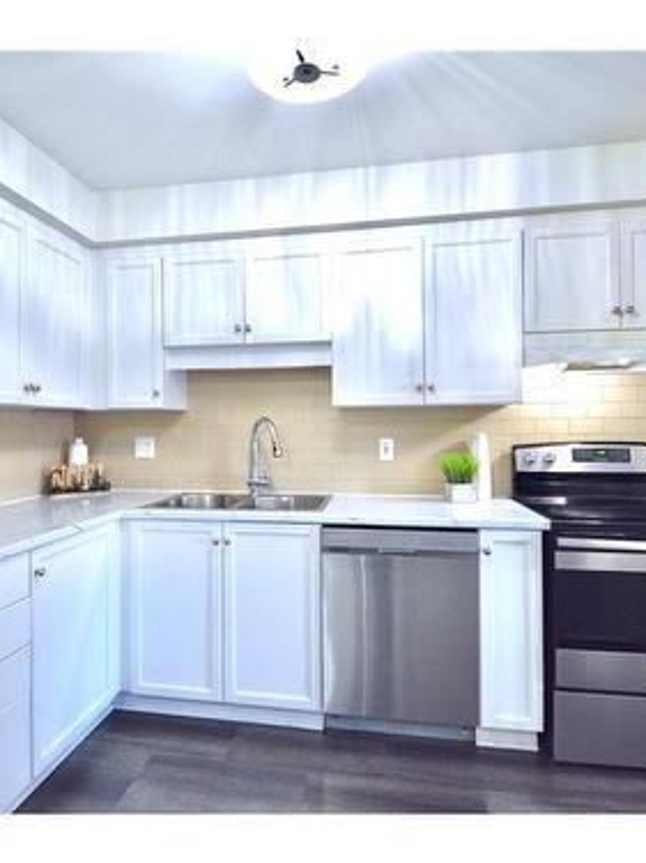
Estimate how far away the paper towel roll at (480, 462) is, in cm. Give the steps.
Opposite edges: (479, 432), (485, 502)
Physical span ≈ 33.5 cm
Span in pixels = √((485 - 479)² + (502 - 432)²) = 70 px
Focal length ≈ 500 px
Depth = focal length × physical span / span in pixels = 500 × 33.5 / 70 = 239.3 cm
